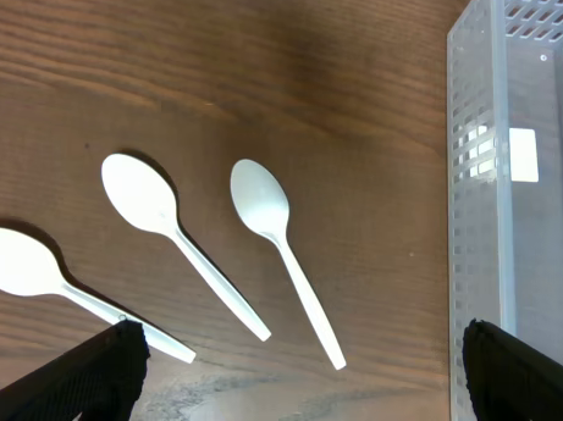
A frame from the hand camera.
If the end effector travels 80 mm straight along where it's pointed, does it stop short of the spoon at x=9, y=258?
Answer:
Yes
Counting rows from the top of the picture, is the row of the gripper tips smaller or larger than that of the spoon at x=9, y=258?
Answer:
Larger
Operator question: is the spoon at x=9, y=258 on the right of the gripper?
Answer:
No
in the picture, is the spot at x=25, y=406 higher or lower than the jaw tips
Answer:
Lower
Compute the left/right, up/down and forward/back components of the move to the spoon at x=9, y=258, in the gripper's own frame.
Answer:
196 mm left, then 78 mm down, then 150 mm forward
